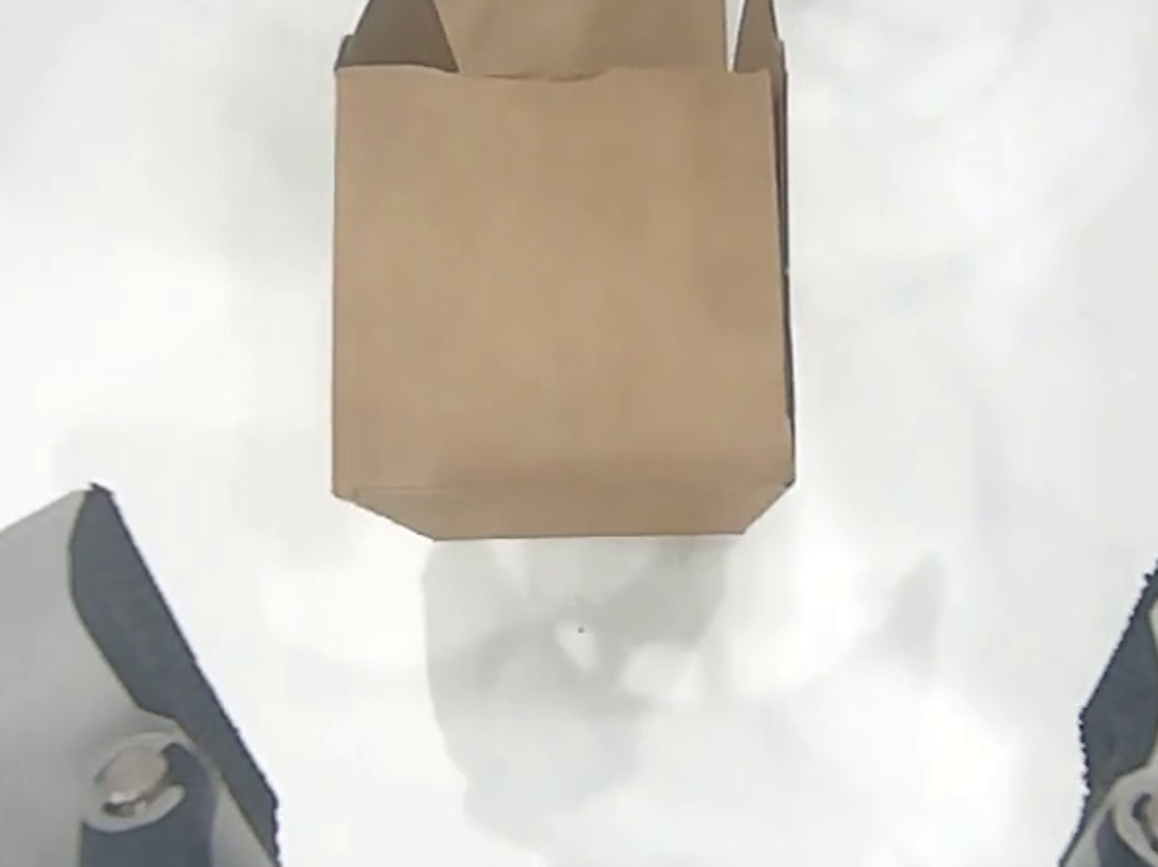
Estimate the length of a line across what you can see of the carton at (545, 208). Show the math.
Actual size ≈ 8.3 cm
Edge pixels: (335, 208), (787, 208)
Size in the image = 787 - 335 = 452 px
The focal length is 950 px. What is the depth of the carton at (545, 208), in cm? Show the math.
Distance from the camera = focal length · actual size / size in the image = 950 · 8.3 / 452 = 17.4 cm
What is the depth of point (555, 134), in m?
0.173
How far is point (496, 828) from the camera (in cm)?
23.4
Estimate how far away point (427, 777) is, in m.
0.234
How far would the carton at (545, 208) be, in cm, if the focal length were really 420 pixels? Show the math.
Distance from the camera = focal length · actual size / size in the image = 420 · 8.3 / 452 = 7.7 cm
